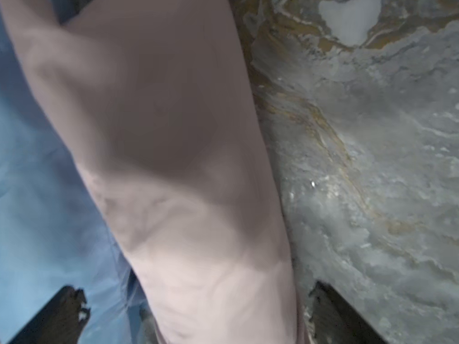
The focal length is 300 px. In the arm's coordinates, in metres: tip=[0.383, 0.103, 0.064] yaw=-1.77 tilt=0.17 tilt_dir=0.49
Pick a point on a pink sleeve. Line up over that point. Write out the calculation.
Pink sleeve: pixel (167, 147)
Going straight down, the gripper lands at: (201, 297)
Error right in the picture ≈ -0.010 m
Error up in the picture ≈ 0.049 m
Picture right, in the arm's axes = (cos(yaw), sin(yaw)) = (cos(-1.77), sin(-1.77)) = (-0.198, -0.980)
Picture up, in the arm's axes = (-sin(yaw), cos(yaw)) = (0.980, -0.198)
Move = error right × picture right + error up × picture up = -0.010 × (-0.198, -0.980) + 0.049 × (0.980, -0.198) = (0.050, 0.000) m
New position = tip + move = (0.383, 0.103) + (0.050, 0.000) = (0.433, 0.103) m
Distance to move = √(0.050² + 0.000²) = 0.050 m
Lined up before moving (within 0.02 m)? 0.050 ≥ 0.02, so no
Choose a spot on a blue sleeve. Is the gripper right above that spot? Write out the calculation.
Blue sleeve: pixel (2, 147)
Going straight down, the gripper lands at: (201, 297)
Error right in the picture ≈ -0.062 m
Error up in the picture ≈ 0.045 m
Picture right, in the arm's axes = (cos(yaw), sin(yaw)) = (cos(-1.77), sin(-1.77)) = (-0.198, -0.980)
Picture up, in the arm's axes = (-sin(yaw), cos(yaw)) = (0.980, -0.198)
Move = error right × picture right + error up × picture up = -0.062 × (-0.198, -0.980) + 0.045 × (0.980, -0.198) = (0.056, 0.052) m
New position = tip + move = (0.383, 0.103) + (0.056, 0.052) = (0.439, 0.155) m
Distance to move = √(0.056² + 0.052²) = 0.076 m
Lined up (within 0.02 m)? 0.076 ≥ 0.02, so no
